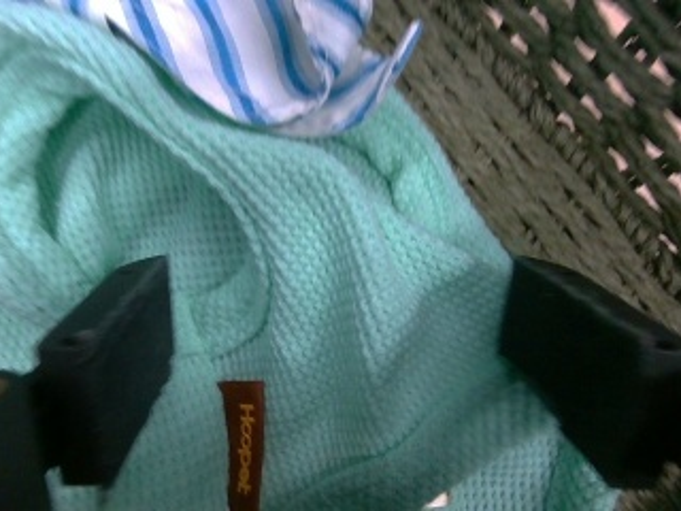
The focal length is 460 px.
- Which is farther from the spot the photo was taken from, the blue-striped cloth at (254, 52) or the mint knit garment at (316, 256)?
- the blue-striped cloth
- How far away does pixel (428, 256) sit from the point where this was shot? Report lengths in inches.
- About 3.8 in from the camera.
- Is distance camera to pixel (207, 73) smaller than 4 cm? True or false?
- false
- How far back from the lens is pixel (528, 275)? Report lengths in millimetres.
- About 92 mm.
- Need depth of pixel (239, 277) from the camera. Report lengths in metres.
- Looks like 0.094 m.
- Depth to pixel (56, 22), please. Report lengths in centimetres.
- About 7.9 cm from the camera.
